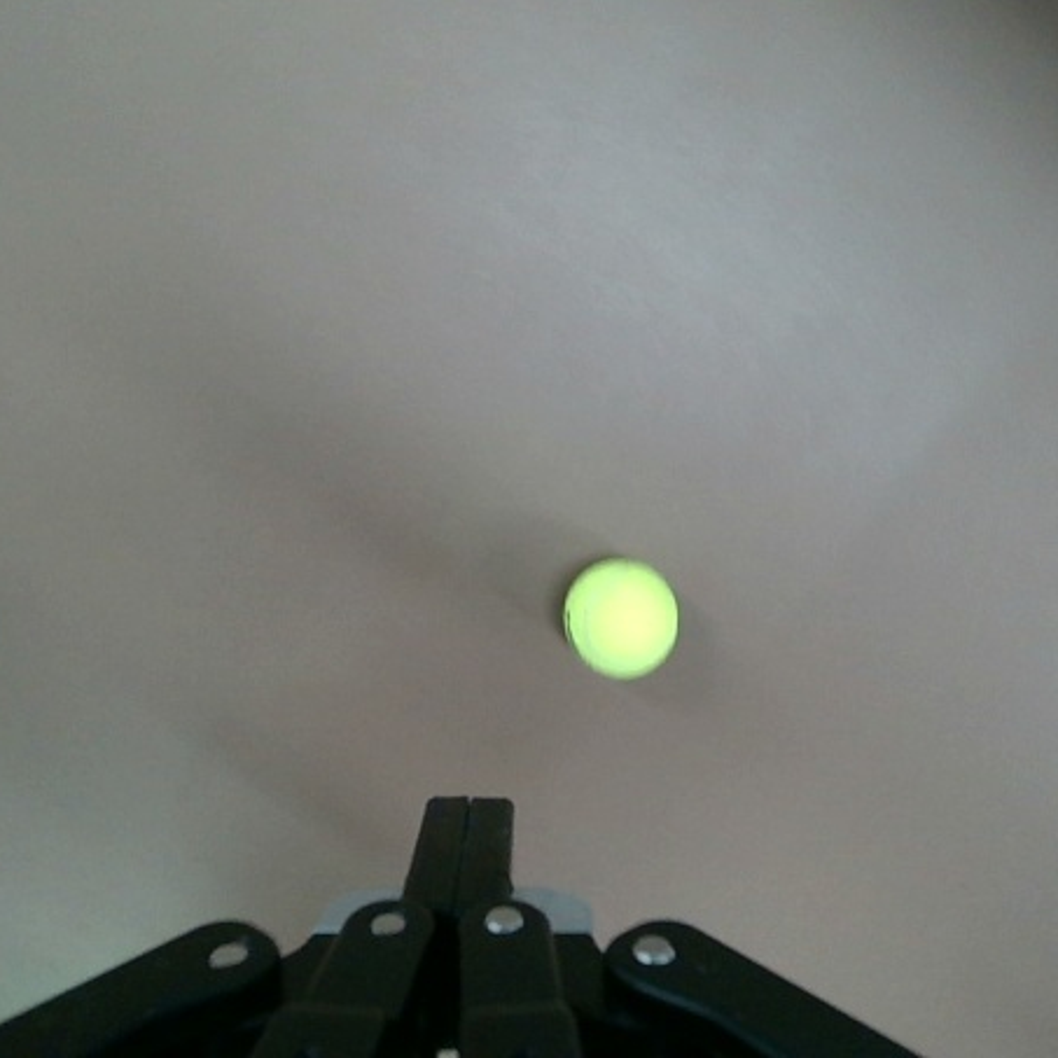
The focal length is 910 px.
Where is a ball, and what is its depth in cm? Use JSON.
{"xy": [620, 617], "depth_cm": 47.8}
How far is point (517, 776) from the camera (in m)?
0.533
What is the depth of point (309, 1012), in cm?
9.3
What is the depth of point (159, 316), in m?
0.475
